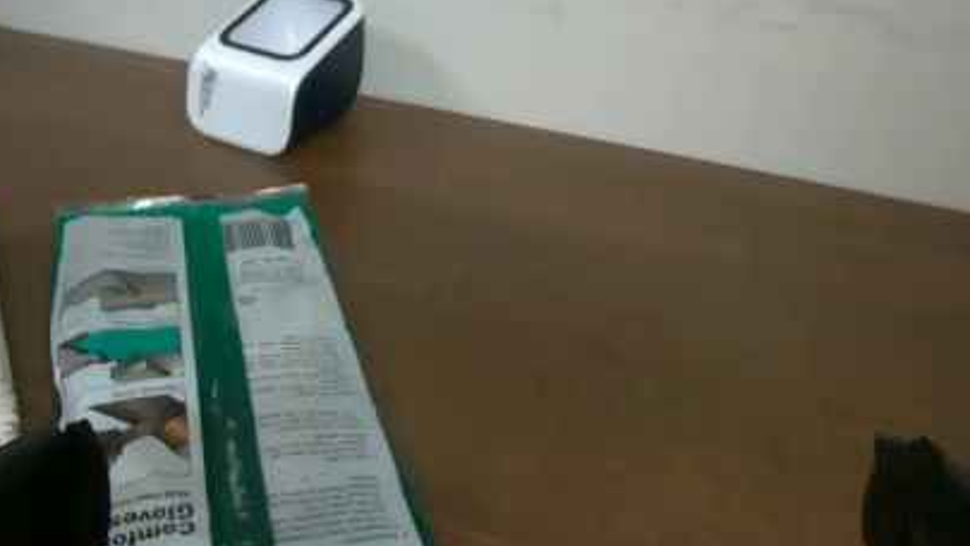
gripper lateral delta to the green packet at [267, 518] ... Left by 2.8 inches.
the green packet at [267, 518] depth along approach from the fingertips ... 5.0 inches.
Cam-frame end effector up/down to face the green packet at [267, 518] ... Down.
